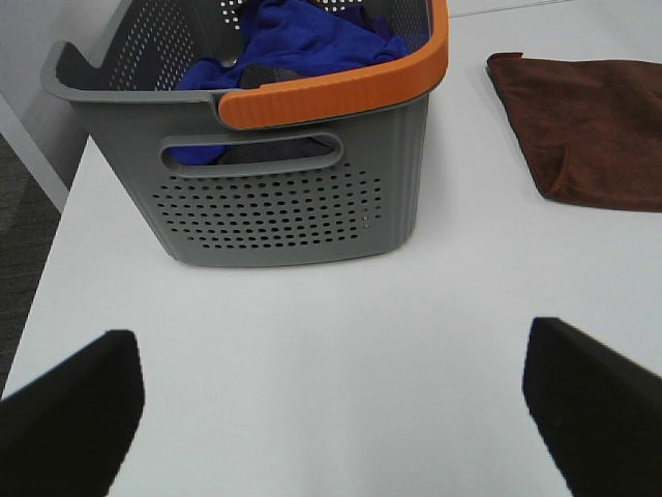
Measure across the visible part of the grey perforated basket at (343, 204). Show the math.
Actual size ≈ 22.0 cm
Edges: (90, 133), (423, 133)
Size in the image = 423 - 90 = 333 px
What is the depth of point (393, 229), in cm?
41.7
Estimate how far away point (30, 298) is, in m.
1.34
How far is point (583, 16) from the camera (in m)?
0.67
